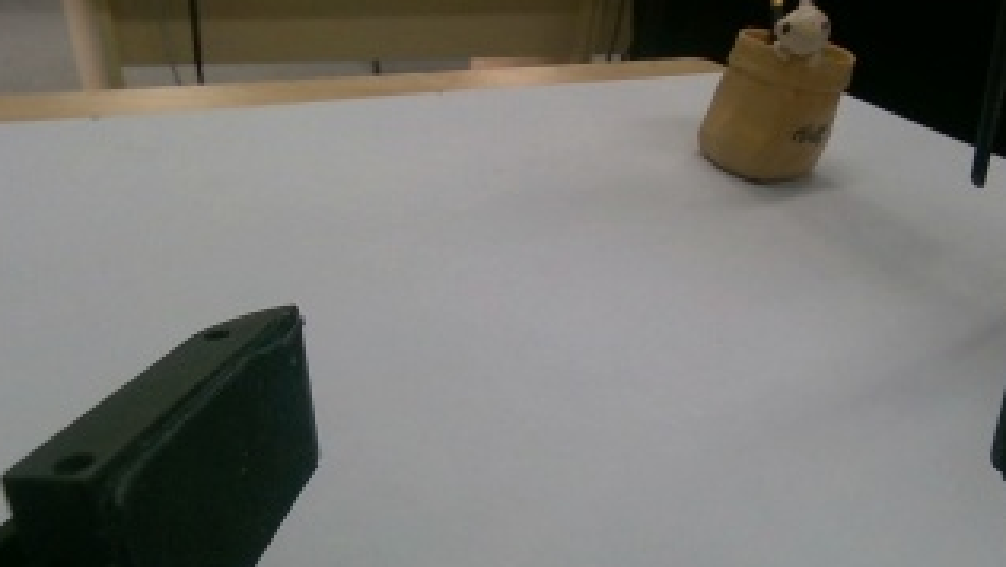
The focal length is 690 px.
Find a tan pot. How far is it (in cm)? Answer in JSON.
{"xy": [768, 122], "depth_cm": 40.8}
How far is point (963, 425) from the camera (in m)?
0.261
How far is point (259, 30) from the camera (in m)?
1.450
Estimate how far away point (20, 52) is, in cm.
213.7
